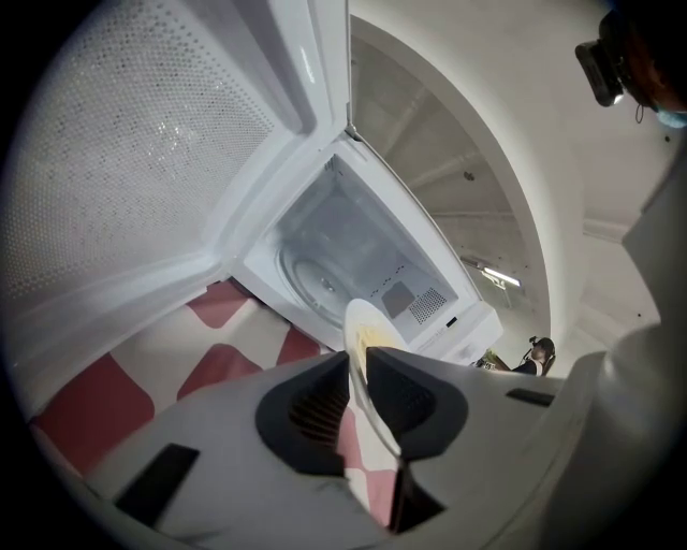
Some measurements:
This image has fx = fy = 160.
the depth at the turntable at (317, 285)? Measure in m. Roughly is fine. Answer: 0.30 metres.
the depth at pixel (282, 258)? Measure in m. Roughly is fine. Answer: 0.27 metres.
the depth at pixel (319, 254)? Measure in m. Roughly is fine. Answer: 0.45 metres.
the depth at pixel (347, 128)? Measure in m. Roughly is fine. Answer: 0.14 metres.
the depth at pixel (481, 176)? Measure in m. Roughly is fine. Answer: 1.98 metres.
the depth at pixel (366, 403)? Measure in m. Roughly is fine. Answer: 0.09 metres.
